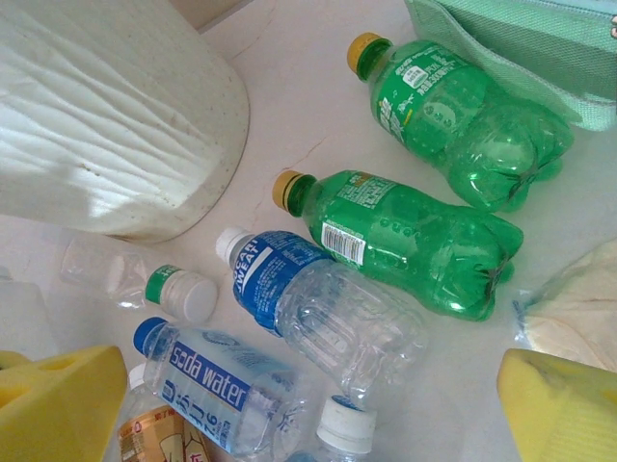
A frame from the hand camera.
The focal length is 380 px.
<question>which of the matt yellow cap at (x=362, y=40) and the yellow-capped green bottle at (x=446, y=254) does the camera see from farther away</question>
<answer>the matt yellow cap</answer>
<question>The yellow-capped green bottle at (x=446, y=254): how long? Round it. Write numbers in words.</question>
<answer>sixteen centimetres</answer>
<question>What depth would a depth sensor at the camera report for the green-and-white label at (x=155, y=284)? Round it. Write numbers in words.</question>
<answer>thirty-two centimetres</answer>
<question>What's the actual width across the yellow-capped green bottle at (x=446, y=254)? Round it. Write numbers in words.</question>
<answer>six centimetres</answer>
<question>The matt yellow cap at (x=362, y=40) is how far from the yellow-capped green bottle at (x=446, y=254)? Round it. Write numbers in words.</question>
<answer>seventeen centimetres</answer>
